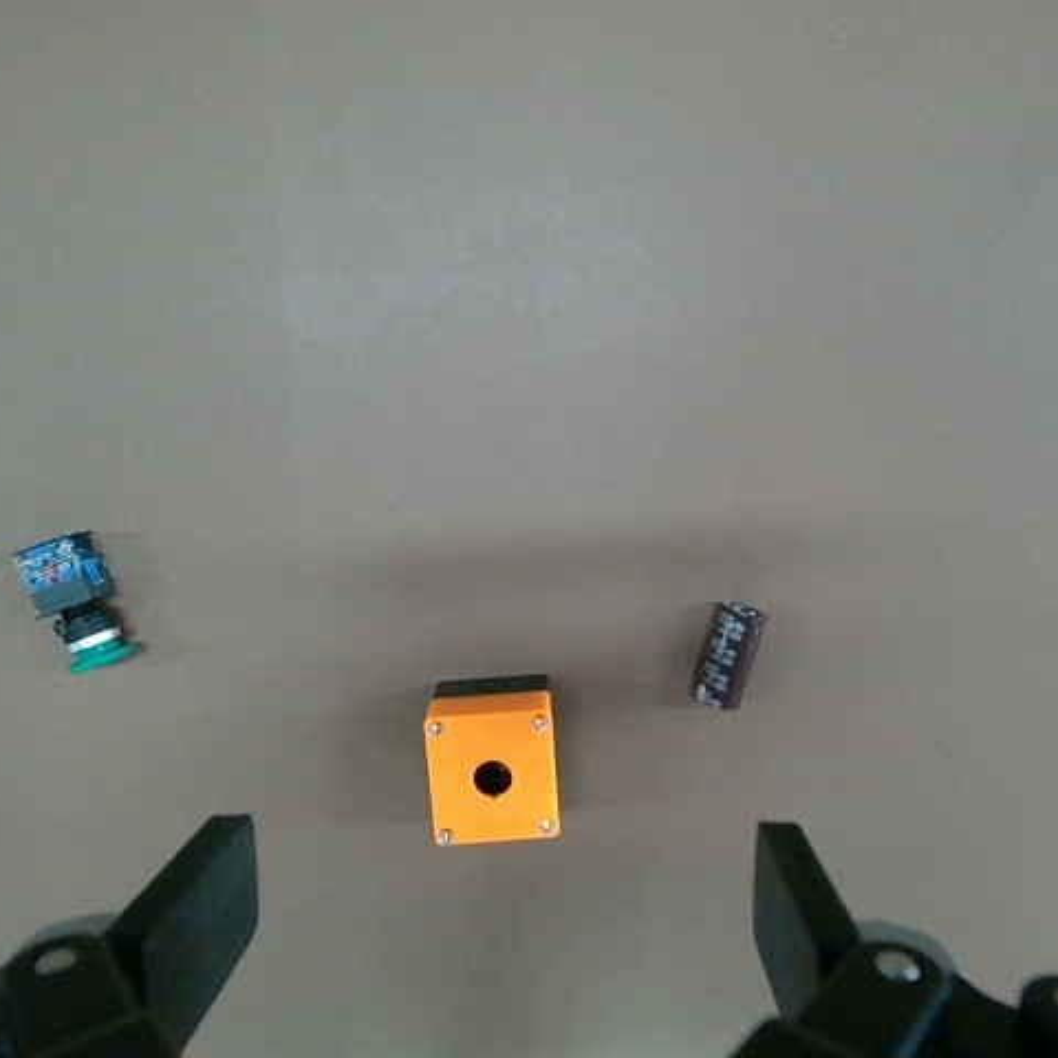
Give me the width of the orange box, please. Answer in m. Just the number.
0.071
